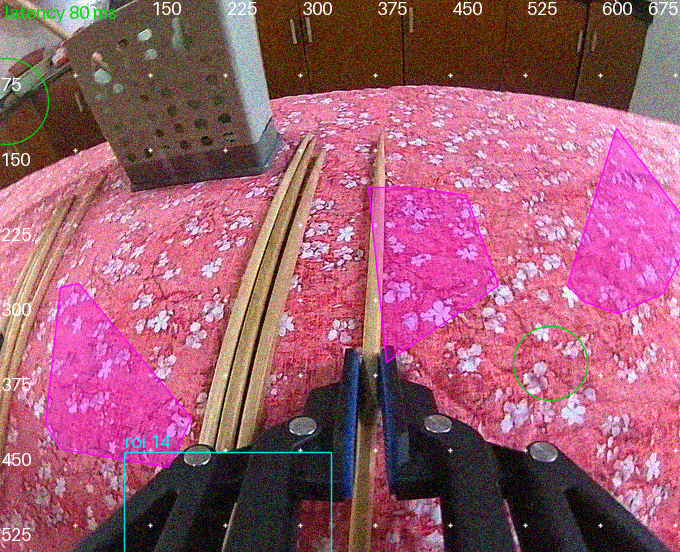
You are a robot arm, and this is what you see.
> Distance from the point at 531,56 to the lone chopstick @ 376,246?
1470 mm
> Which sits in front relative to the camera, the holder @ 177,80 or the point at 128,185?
the holder @ 177,80
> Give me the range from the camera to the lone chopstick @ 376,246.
168 mm
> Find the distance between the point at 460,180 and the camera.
201 mm
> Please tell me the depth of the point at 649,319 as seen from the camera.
119 mm
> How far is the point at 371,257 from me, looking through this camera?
165 mm
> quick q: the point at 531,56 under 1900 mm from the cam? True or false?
true
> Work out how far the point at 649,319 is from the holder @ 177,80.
302 mm
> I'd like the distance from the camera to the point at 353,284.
158 mm
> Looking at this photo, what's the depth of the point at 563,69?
1048 mm
